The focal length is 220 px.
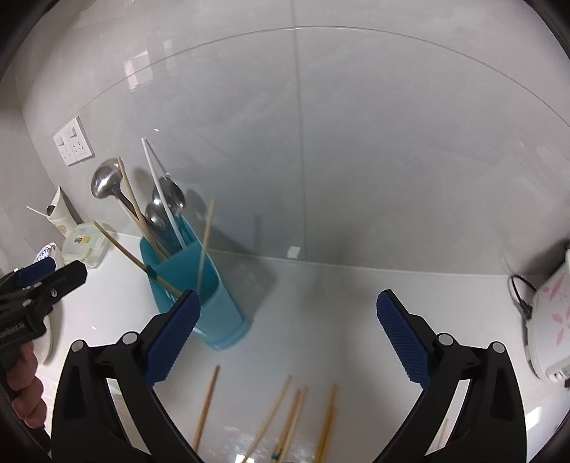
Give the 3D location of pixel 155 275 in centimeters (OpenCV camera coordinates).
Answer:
(-16.9, 5.4, 23.2)

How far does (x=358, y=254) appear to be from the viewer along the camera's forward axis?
1.099 feet

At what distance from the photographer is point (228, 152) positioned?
0.24 metres

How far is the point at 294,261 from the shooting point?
0.38 meters

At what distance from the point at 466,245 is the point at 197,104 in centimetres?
42.2

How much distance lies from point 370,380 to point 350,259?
7.73 inches

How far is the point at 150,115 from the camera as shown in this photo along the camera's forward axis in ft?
0.68

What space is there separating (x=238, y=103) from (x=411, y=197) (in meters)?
0.22

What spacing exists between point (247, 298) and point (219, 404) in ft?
0.59

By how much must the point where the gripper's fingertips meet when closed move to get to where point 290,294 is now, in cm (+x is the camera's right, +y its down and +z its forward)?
(-0.1, 6.4, 21.4)

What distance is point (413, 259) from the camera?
0.32 m

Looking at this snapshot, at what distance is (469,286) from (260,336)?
0.39 m

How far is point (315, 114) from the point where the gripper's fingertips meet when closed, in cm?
16.3

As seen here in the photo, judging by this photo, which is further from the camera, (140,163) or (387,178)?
(140,163)

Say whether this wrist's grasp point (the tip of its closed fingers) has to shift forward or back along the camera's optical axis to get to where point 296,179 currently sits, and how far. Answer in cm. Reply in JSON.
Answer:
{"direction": "forward", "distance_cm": 12.5}

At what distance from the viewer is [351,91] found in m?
0.16

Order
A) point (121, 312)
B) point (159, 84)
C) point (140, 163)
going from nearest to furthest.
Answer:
1. point (159, 84)
2. point (140, 163)
3. point (121, 312)

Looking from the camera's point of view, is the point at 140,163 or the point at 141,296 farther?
the point at 141,296

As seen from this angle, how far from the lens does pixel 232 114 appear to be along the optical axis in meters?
0.20

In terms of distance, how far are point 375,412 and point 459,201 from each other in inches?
11.84

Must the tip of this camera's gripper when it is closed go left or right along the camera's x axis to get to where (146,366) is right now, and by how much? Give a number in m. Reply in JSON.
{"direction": "left", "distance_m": 0.052}

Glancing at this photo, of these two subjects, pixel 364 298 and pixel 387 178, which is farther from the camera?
pixel 364 298

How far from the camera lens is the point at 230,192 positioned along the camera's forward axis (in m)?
0.29

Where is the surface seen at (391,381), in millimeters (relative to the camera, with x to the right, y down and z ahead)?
(142, 210, 231)

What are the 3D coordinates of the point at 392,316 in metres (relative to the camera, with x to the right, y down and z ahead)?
(0.049, 0.040, 0.092)

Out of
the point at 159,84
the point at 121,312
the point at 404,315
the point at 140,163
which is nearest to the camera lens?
the point at 404,315

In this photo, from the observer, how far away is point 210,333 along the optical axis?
0.24 m
